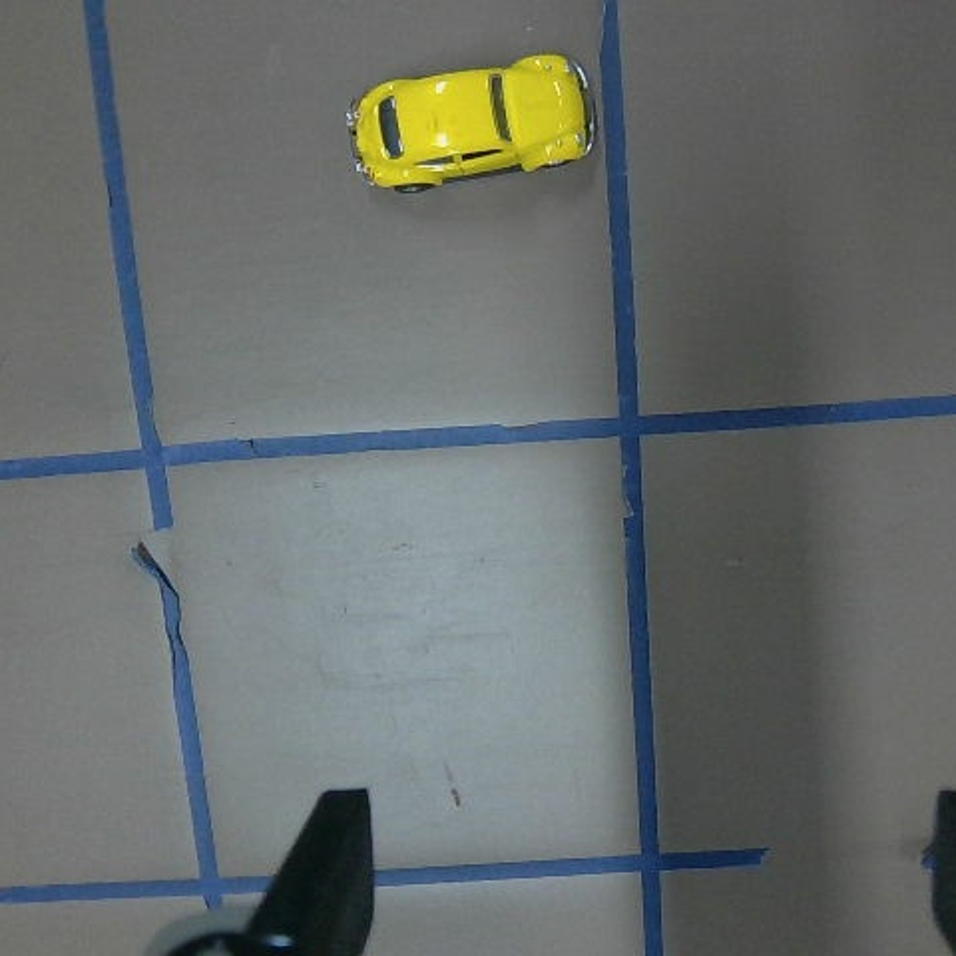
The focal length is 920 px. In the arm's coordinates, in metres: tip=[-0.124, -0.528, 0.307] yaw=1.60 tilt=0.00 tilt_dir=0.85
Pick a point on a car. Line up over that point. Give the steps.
Car: at (431, 130)
Going straight down, the gripper lands at: (602, 522)
Error right in the picture ≈ -0.073 m
Error up in the picture ≈ 0.185 m
Picture right, in the arm's axes = (cos(yaw), sin(yaw)) = (cos(1.60), sin(1.60)) = (-0.029, 1.000)
Picture up, in the arm's axes = (-sin(yaw), cos(yaw)) = (-1.000, -0.029)
Move = error right * picture right + error up * picture up = -0.073 * (-0.029, 1.000) + 0.185 * (-1.000, -0.029) = (-0.183, -0.078) m
Goal = tip + move = (-0.124, -0.528) + (-0.183, -0.078) = (-0.307, -0.606) m
Length of the move = sqrt((-0.183)^2 + (-0.078)^2) = 0.199 m
Already lined up (within 0.02 m)? 0.199 >= 0.02, so no
